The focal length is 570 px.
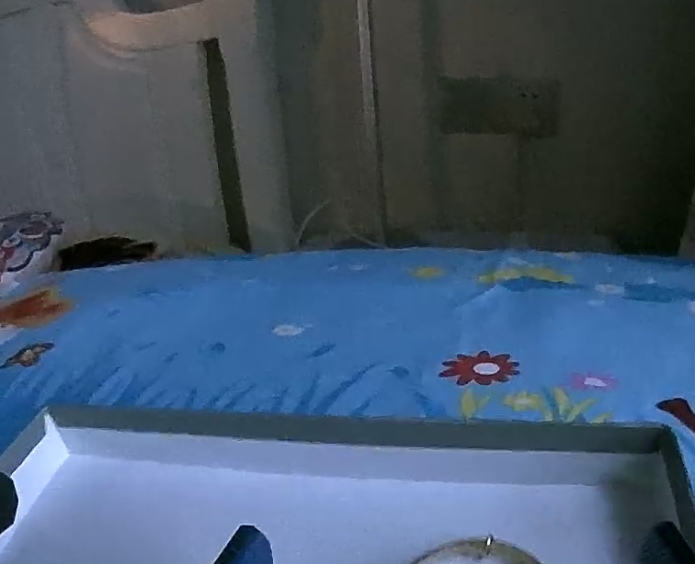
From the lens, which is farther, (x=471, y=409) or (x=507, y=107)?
(x=507, y=107)

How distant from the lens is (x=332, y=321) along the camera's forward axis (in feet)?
1.200

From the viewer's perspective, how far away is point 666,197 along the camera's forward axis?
79.6cm

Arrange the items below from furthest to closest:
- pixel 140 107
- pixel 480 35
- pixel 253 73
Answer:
1. pixel 140 107
2. pixel 253 73
3. pixel 480 35

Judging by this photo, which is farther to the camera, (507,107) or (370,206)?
(370,206)

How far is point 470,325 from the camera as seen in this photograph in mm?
339

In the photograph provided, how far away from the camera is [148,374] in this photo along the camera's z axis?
0.344m

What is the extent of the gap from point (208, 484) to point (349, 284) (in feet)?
0.676

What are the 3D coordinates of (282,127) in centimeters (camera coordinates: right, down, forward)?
(-11.4, -26.1, 92.9)

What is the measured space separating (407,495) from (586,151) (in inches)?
29.51

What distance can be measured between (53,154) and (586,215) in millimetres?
1019

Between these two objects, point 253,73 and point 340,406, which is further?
point 253,73

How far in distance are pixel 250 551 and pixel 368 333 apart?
0.826 feet

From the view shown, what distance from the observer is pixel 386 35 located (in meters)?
0.833

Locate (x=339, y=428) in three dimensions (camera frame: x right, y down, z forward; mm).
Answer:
(-4, 58, 222)

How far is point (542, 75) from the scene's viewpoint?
2.591ft

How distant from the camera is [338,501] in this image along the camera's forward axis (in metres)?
0.216

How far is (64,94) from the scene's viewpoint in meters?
0.986

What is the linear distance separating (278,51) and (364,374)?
0.731 metres

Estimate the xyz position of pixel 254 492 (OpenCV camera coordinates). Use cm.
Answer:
(-4.2, 8.7, 22.7)

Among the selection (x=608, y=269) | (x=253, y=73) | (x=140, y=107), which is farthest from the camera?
(x=140, y=107)

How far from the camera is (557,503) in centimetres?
19.5

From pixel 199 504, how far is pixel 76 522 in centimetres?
6.5
